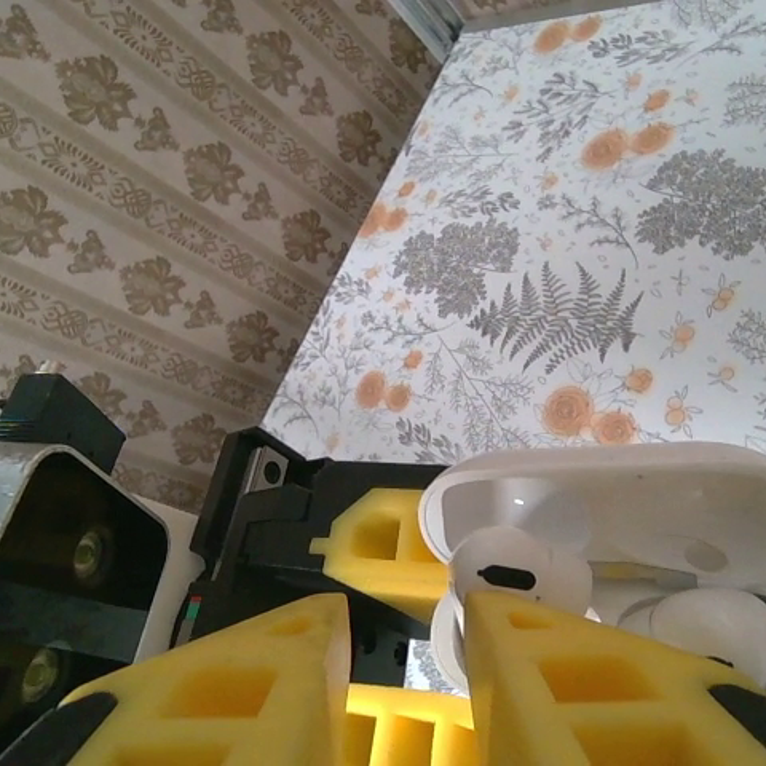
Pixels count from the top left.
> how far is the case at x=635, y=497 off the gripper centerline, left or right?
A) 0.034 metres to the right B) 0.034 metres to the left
A) 0.034 metres to the right
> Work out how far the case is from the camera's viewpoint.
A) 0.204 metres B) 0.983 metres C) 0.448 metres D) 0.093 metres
D) 0.093 metres
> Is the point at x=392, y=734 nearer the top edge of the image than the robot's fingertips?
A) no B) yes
A) no
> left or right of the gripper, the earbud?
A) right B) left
A) right
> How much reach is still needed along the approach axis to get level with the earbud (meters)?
0.007 metres
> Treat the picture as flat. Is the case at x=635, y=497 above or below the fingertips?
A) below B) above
B) above
